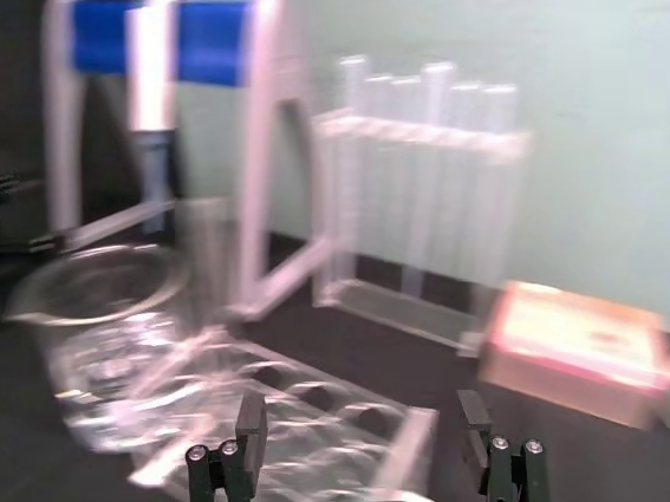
greater camera distance (pixel <63, 272>, pixel <377, 5>): pixel <377, 5>
pixel <63, 272> / pixel <602, 145> distance: 0.691 metres
depth to pixel <461, 272>: 0.870 metres
closer one (pixel <602, 145>, pixel <236, 389>): pixel <236, 389>
